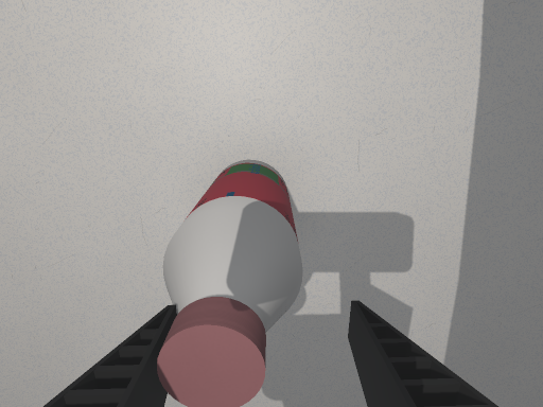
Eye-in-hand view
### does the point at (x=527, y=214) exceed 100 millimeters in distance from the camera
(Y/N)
Y

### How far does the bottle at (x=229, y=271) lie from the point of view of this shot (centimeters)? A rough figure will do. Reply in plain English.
Along the camera's viewing axis, the bottle at (x=229, y=271) is 11 centimeters out.

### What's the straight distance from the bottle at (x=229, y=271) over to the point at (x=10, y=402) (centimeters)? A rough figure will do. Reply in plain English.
distance from the bottle at (x=229, y=271) to the point at (x=10, y=402) is roughly 37 centimeters

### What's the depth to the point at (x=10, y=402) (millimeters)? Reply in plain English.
The distance from the camera to the point at (x=10, y=402) is 317 millimeters.

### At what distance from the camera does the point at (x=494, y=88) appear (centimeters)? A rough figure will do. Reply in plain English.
The z-distance from the camera to the point at (x=494, y=88) is 23 centimeters.

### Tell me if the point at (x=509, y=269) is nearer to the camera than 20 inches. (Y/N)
Y

